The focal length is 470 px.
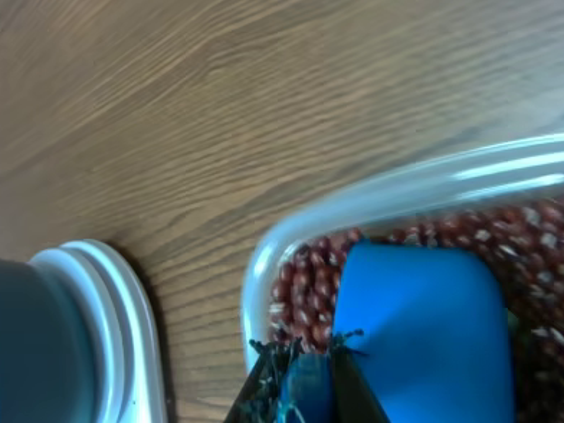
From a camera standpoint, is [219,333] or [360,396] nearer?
[360,396]

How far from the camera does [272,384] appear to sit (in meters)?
0.07

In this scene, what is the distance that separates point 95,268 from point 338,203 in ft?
0.60

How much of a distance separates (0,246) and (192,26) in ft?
1.07

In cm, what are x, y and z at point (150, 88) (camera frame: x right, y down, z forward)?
(-9.2, -8.7, 33.4)

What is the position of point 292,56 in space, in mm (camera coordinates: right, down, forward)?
(6, -85, 254)

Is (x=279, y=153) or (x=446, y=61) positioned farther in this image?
(x=279, y=153)

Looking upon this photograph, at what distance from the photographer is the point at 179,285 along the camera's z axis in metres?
0.32

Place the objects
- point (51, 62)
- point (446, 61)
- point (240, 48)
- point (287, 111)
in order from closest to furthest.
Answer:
point (446, 61) → point (287, 111) → point (240, 48) → point (51, 62)

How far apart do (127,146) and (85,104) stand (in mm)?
70

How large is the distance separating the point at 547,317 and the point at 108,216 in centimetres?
31.2

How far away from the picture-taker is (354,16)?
0.23 meters

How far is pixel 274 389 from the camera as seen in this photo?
0.239 feet

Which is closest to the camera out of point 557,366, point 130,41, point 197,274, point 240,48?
point 557,366

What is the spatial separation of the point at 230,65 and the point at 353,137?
99 millimetres

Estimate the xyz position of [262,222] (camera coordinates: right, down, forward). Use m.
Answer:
(-0.010, 0.006, 0.270)

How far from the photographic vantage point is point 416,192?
208mm

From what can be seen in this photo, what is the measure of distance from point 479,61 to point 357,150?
6.9 centimetres

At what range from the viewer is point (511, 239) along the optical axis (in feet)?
0.50

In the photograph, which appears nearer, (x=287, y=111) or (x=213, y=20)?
(x=287, y=111)

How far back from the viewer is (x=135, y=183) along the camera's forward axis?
34.5cm

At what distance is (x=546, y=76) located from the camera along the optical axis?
0.574ft

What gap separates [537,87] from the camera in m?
0.18
